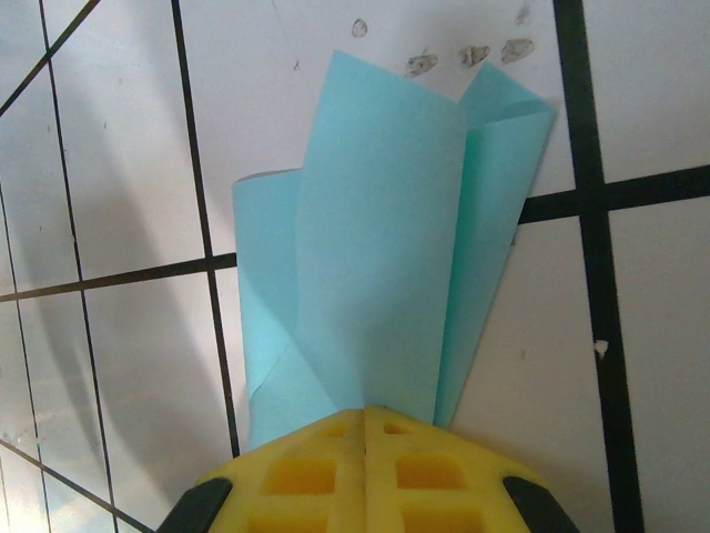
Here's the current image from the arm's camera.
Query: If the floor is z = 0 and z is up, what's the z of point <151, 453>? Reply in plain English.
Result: Its height is 0.0 inches.
